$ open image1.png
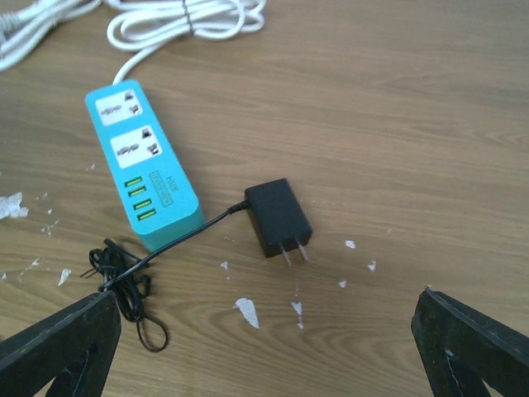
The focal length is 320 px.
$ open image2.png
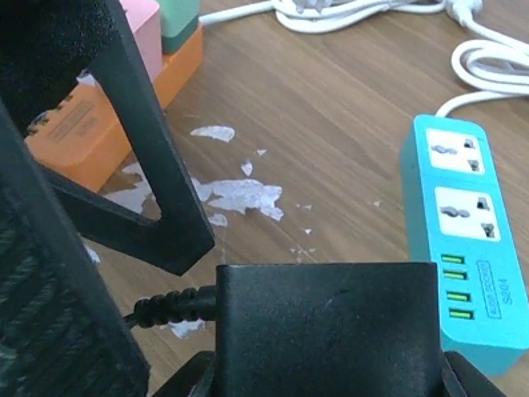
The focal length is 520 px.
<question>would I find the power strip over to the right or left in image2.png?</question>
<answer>Right</answer>
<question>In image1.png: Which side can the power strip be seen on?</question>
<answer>Left</answer>
